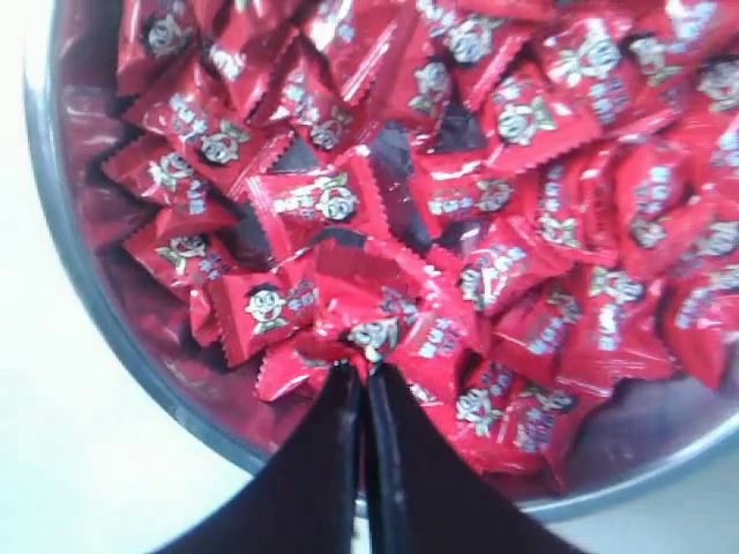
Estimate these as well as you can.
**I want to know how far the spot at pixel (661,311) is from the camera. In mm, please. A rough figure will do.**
173

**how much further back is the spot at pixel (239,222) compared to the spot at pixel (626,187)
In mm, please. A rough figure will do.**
31

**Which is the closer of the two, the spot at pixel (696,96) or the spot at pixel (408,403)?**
spot at pixel (408,403)

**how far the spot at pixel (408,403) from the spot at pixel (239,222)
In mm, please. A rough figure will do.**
113

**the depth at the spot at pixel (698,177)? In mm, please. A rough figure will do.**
160

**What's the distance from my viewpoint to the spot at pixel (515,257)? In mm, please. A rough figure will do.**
171

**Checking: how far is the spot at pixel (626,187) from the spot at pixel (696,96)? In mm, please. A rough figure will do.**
33

